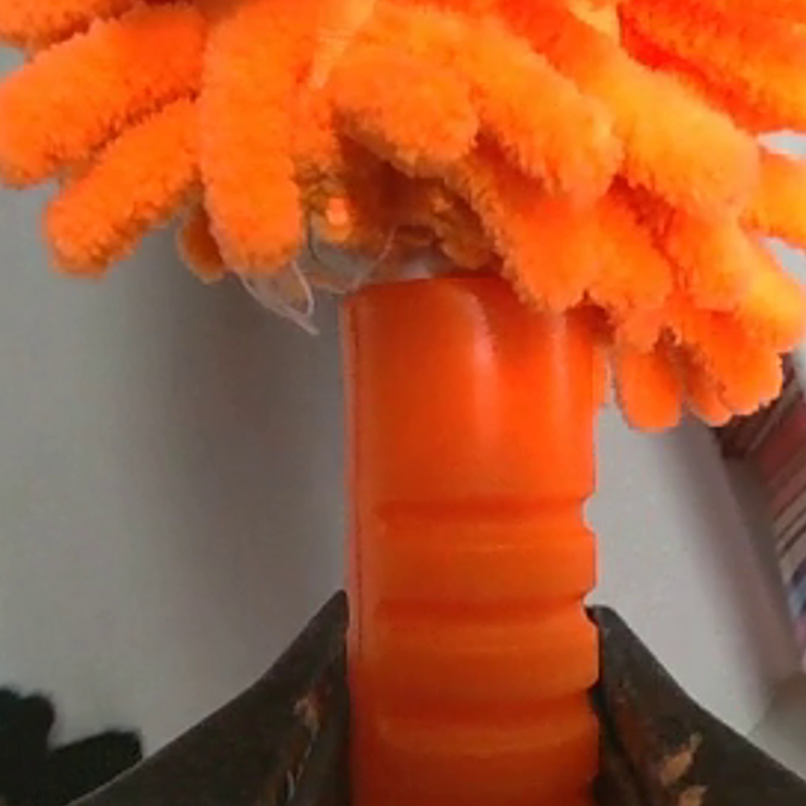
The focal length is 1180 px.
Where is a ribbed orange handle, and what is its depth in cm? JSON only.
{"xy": [469, 386], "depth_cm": 10.2}
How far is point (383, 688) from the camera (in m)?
0.106
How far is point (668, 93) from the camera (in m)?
0.089
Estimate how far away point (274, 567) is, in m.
0.456
